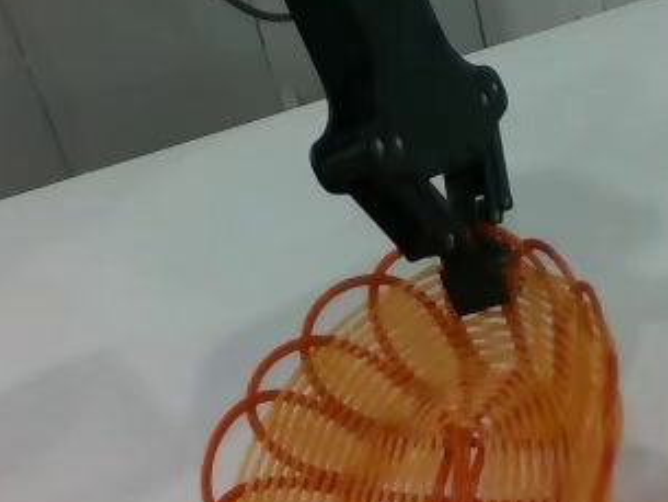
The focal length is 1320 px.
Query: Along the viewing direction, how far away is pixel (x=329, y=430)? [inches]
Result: 17.5 in
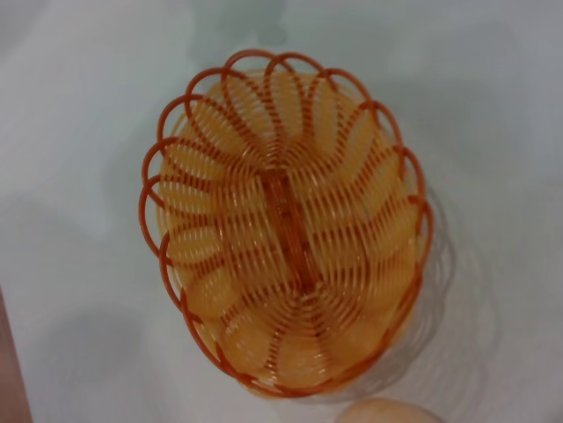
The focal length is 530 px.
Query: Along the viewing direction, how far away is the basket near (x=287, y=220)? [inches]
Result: 11.6 in
